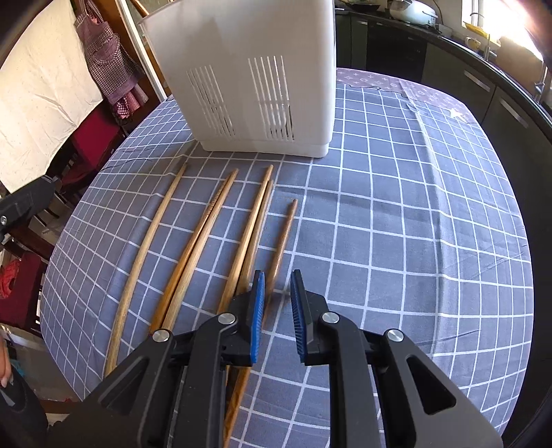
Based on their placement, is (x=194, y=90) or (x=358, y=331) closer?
(x=358, y=331)

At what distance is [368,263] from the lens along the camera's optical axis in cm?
12.9

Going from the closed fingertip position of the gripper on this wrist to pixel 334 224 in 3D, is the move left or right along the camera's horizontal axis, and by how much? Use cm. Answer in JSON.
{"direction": "right", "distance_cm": 4.1}

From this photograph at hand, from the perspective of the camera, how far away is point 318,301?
3.56 inches

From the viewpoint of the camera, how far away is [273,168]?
180 mm

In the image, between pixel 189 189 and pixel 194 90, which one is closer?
pixel 194 90

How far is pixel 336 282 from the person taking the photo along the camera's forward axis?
127mm

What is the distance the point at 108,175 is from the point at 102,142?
1.11 metres

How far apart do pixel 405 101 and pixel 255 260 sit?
0.29m

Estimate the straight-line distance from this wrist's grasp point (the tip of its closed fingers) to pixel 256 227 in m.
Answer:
0.05

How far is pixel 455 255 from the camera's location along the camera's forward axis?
0.384ft

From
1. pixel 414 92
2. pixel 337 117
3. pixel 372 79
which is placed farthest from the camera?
pixel 372 79

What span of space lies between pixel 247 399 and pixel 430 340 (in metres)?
0.12

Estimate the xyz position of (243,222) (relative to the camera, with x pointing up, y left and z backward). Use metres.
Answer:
(0.004, 0.024, -0.159)

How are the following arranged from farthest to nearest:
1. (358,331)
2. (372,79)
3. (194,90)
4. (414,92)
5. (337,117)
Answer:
(372,79) > (414,92) > (337,117) > (194,90) > (358,331)

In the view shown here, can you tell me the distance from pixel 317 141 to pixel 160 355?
6.79 inches

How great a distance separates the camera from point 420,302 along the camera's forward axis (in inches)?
4.28

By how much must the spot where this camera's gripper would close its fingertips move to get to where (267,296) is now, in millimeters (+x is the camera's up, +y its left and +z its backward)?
(-7, 6, 0)

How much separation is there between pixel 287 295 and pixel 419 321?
3.55 inches

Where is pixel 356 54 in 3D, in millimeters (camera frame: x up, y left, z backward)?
(1302, -617, -1112)

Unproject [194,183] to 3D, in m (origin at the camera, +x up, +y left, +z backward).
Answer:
(0.042, 0.075, -0.188)

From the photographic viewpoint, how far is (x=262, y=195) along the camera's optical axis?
0.17m

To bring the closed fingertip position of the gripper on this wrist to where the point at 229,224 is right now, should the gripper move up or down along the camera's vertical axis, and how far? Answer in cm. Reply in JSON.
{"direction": "up", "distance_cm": 3.9}

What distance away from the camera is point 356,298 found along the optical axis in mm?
120

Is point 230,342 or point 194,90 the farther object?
point 194,90

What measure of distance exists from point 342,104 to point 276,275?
220 millimetres

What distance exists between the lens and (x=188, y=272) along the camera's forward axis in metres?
0.14
